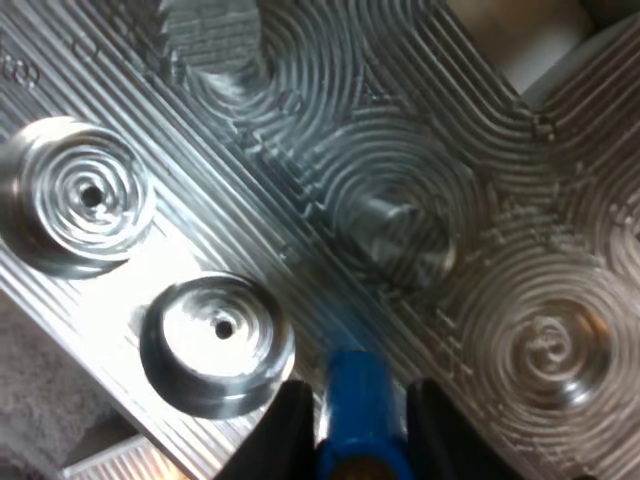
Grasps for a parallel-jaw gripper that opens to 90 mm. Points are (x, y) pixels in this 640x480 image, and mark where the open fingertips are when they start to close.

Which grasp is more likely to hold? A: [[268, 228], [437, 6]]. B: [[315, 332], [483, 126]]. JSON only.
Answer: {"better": "B", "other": "slips"}

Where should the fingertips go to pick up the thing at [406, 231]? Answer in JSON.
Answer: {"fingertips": [[341, 286], [439, 162]]}

